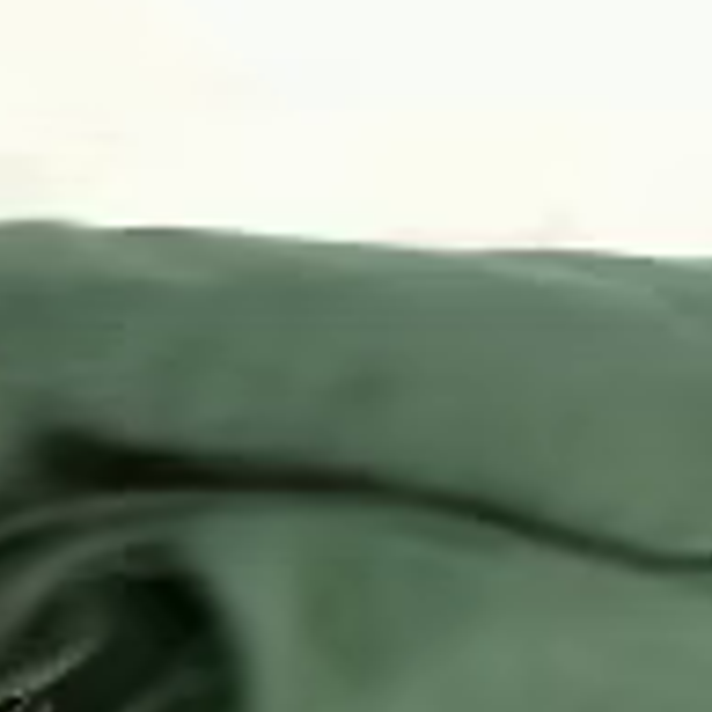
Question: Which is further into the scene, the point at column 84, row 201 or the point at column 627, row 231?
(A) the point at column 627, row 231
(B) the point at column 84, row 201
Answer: A

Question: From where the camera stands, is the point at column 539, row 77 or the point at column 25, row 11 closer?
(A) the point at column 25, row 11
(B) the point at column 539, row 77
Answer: A

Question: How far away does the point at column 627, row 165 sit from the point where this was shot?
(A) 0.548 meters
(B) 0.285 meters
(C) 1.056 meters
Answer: B

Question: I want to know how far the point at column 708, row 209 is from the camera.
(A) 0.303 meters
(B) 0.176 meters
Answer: A

